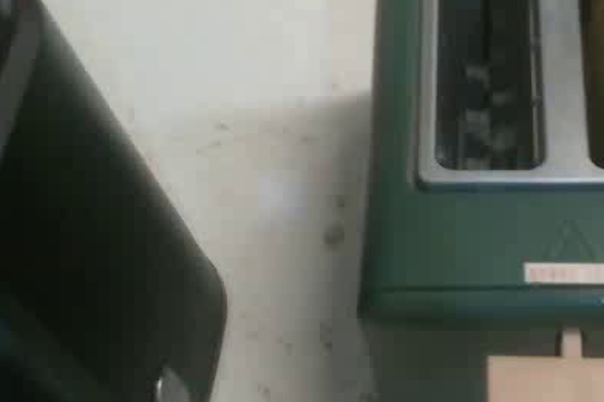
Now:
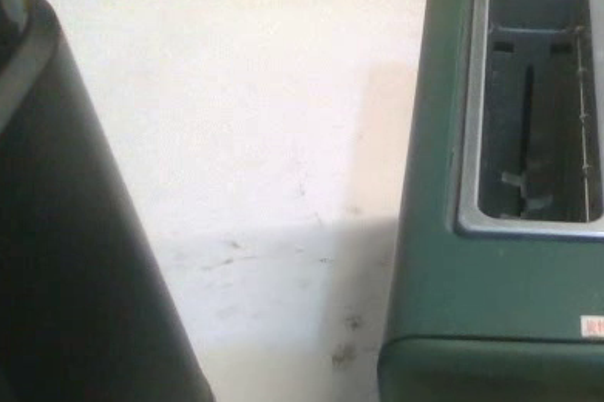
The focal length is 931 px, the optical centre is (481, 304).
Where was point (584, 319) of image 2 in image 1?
[528, 266]
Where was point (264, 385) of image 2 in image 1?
[265, 268]
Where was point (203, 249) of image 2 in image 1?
[193, 134]
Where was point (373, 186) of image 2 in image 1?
[348, 58]
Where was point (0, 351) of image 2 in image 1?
[42, 309]
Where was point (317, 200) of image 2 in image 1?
[296, 76]
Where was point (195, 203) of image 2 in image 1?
[180, 85]
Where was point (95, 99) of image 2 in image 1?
out of view
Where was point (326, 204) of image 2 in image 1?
[305, 80]
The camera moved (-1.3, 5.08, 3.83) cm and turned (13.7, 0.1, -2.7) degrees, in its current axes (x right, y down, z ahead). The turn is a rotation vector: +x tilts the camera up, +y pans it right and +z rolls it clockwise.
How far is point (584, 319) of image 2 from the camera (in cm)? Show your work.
Same point in image 1: (528, 266)
Lens distortion: small
Corrected for the turn = (528, 266) rotated by (-13.7, -0.1, 2.7) degrees = (524, 493)
Disparity in y = 493 - 319 = 174 px
Pixels from centre = 493 - 304 = 189 px
Depth = (focal length * move down - pixels from centre * move ahead) / disparity = (931 * 5.08 - 189 * 3.83) / 174 = (4729.48 - 723.87) / 174 = 4005.61 / 174 = 23.0 cm
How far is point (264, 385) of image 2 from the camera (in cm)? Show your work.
Same point in image 1: (265, 268)
Lens distortion: small
Corrected for the turn = (265, 268) rotated by (-13.7, -0.1, 2.7) degrees = (256, 483)
Disparity in y = 483 - 385 = 98 px
Pixels from centre = 483 - 304 = 179 px
Depth = (focal length * move down - pixels from centre * move ahead) / disparity = (931 * 5.08 - 179 * 3.83) / 98 = (4729.48 - 685.57) / 98 = 4043.91 / 98 = 41.3 cm
